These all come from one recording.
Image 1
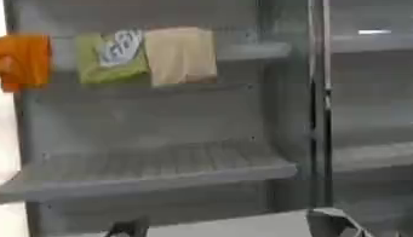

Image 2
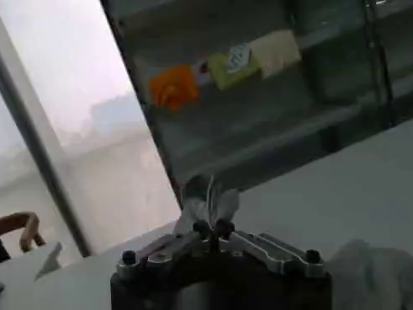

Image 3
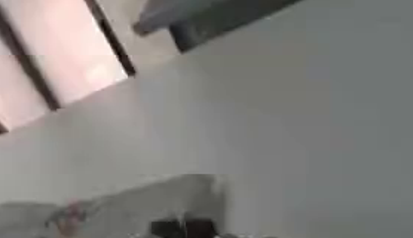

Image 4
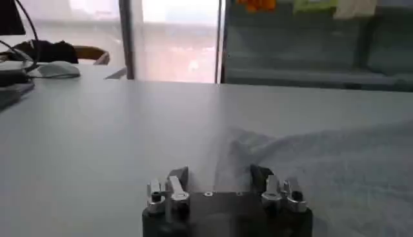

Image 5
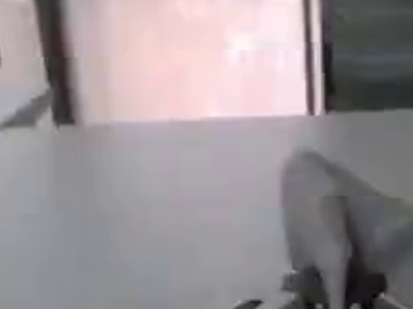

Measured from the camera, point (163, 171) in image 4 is 0.24 m away.
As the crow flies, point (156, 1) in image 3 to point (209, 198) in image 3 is 0.99 m.
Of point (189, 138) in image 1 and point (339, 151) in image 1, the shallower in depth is point (339, 151) in image 1.
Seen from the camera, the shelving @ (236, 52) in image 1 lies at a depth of 1.18 m.
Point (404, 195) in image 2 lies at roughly 0.45 m from the camera.
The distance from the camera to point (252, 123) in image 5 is 0.59 m.
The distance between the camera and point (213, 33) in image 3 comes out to 1.51 m.
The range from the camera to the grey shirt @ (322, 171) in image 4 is 0.24 m.
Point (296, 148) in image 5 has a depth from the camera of 0.52 m.
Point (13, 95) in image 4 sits 0.41 m from the camera.
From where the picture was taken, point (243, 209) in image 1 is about 1.56 m away.
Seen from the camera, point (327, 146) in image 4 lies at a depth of 0.29 m.
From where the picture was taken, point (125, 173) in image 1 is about 1.23 m away.
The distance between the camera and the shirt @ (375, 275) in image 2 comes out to 0.31 m.
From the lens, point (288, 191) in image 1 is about 1.36 m away.
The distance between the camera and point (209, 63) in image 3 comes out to 0.54 m.
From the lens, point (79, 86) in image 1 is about 1.50 m away.
